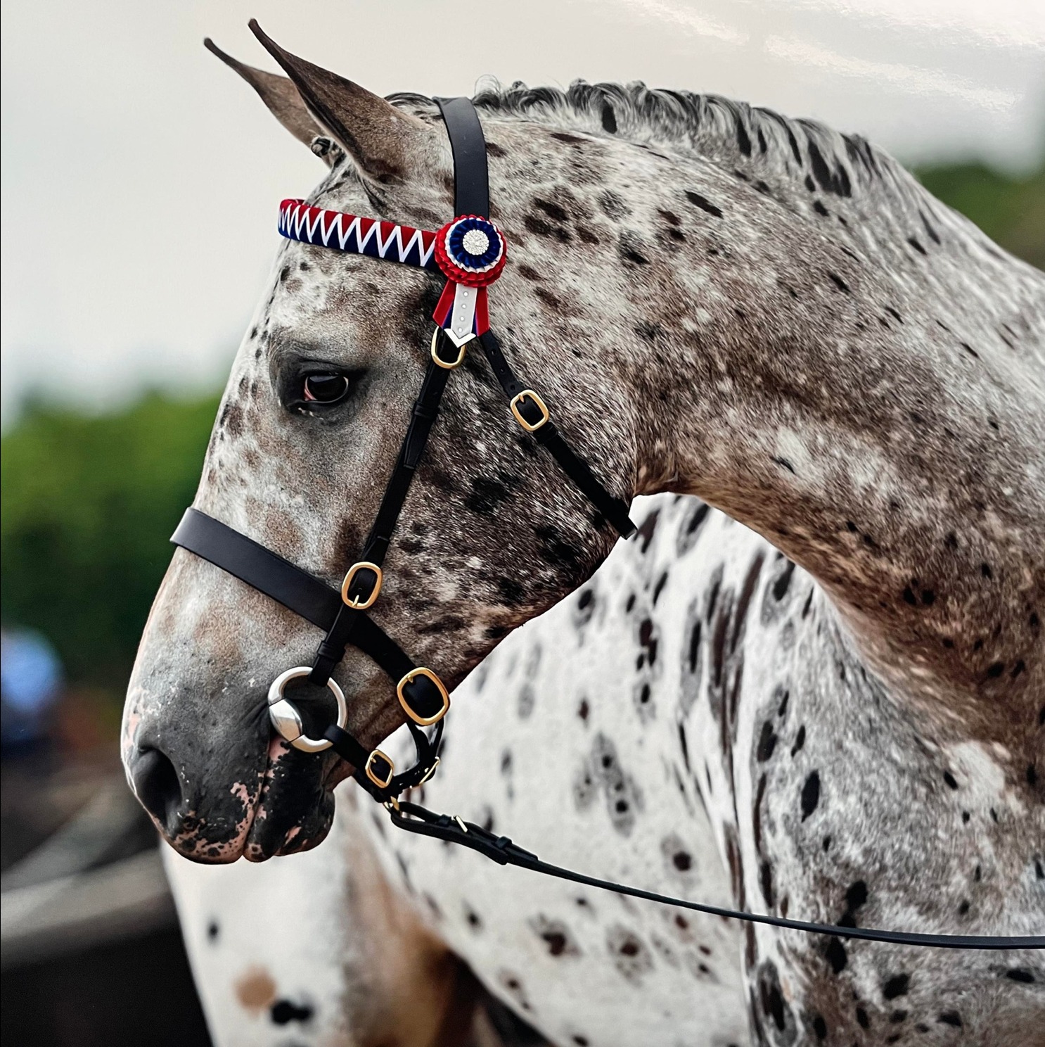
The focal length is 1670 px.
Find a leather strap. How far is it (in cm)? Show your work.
Position in the image: (384, 518)
Edge pixels: (321, 684), (444, 336)
Apparent size = √((444 - 321)² + (684 - 336)²) = 369 px
Actual size ≈ 28.7 cm
Depth = focal length · actual size / apparent size = 1670 · 28.7 / 369 = 129.9 cm
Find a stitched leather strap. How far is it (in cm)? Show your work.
Position in the image: (559, 444)
Edge pixels: (479, 339), (630, 536)
Apparent size = √((630 - 479)² + (536 - 339)²) = 248 px
Actual size ≈ 19.5 cm
Depth = focal length · actual size / apparent size = 1670 · 19.5 / 248 = 131.3 cm
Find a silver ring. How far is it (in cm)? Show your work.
Position in the image: (293, 718)
Edge pixels: (275, 678), (326, 748)
Apparent size = √((326 - 275)² + (748 - 678)²) = 87 px
Actual size ≈ 6.7 cm
Depth = focal length · actual size / apparent size = 1670 · 6.7 / 87 = 128.6 cm
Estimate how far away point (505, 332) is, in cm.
131.8
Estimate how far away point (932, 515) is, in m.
1.355
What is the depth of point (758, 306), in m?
1.355
